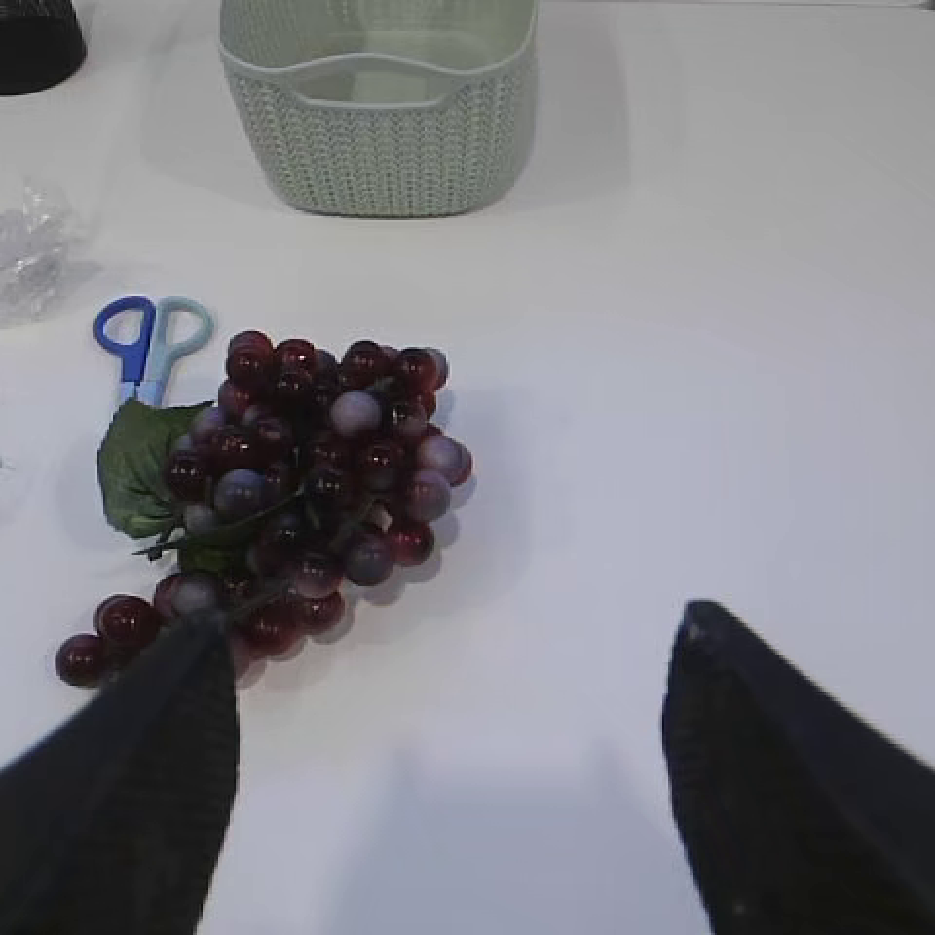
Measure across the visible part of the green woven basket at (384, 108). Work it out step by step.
Real size ≈ 14.6 cm
Edge pixels: (238, 109), (534, 109)
Apparent size = 534 − 238 = 296 px
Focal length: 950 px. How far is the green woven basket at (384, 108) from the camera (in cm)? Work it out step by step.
Depth = focal length × real size ÷ apparent size = 950 × 14.6 ÷ 296 = 46.9 cm
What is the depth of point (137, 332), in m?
0.464
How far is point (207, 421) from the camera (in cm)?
36.8
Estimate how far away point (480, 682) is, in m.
0.356
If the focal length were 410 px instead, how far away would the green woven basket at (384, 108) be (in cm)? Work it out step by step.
Depth = focal length × real size ÷ apparent size = 410 × 14.6 ÷ 296 = 20.2 cm
